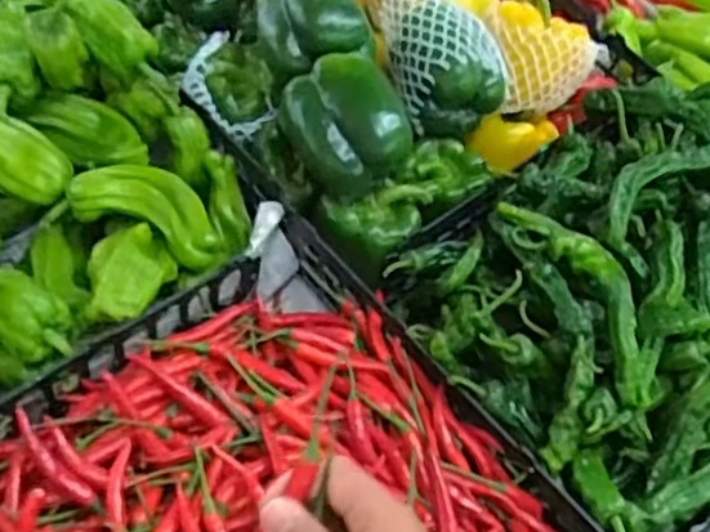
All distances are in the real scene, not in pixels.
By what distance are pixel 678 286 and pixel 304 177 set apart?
303 mm

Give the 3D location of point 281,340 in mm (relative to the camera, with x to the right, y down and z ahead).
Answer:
(-52, 53, 591)

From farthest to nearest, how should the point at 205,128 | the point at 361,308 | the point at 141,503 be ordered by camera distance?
the point at 205,128 → the point at 361,308 → the point at 141,503

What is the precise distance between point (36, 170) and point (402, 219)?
278 millimetres

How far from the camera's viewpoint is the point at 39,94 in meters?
0.638

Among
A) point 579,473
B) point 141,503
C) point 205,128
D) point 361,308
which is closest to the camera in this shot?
point 141,503

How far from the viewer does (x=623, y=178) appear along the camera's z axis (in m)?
0.623

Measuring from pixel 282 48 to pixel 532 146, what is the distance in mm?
242

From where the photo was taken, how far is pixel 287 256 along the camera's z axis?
69.3 cm

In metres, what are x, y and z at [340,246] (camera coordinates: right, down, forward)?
(-0.011, -0.015, 0.648)

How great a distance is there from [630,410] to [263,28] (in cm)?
41.7

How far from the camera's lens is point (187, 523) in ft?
1.562

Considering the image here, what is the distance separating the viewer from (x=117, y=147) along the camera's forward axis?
2.156 feet

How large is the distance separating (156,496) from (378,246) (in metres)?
0.246

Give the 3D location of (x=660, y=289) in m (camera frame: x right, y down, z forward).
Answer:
(0.223, 0.017, 0.594)

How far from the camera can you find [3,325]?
527mm

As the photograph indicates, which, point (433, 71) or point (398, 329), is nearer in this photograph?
point (398, 329)

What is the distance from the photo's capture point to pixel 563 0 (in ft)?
3.012

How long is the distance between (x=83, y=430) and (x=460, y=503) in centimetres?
24.4

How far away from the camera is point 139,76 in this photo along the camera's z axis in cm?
66.1

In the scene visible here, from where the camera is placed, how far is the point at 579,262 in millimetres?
599

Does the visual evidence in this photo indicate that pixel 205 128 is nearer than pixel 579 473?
No

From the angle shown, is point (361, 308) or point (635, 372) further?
point (361, 308)
